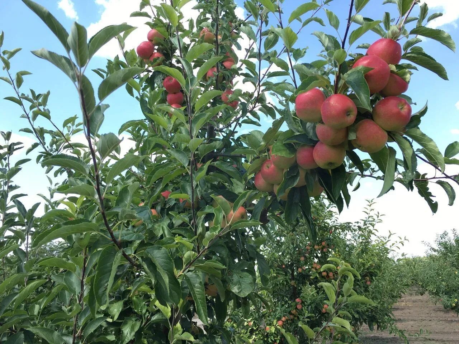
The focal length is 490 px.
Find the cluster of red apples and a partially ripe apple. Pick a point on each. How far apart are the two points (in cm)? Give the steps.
Cluster of red apples: pixel (342, 119), depth ≈ 83.2 cm
Partially ripe apple: pixel (392, 113), depth ≈ 84.9 cm
Offset in the image plane ≈ 9.0 cm
Depth offset = 84.9 − 83.2 = 1.7 cm
Straight-line distance = √(offset in the image plane² + depth offset²) = √(9.0² + 1.7²) = 9.2 cm
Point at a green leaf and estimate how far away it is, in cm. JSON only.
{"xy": [62, 232], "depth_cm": 79.4}
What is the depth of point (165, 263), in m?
0.834
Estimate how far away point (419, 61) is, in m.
0.948
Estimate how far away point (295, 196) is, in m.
1.037
